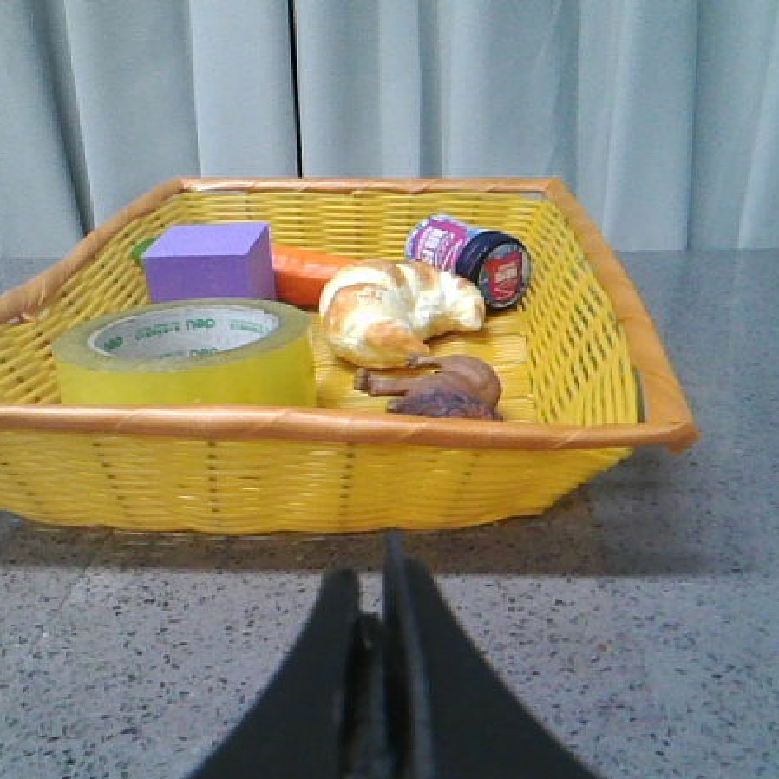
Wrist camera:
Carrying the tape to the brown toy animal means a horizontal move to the right in the frame.
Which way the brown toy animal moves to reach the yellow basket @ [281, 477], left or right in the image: left.
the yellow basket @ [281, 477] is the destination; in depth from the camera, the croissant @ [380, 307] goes closer
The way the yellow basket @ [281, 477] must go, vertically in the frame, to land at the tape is up.
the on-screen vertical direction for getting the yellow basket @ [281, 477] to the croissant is up
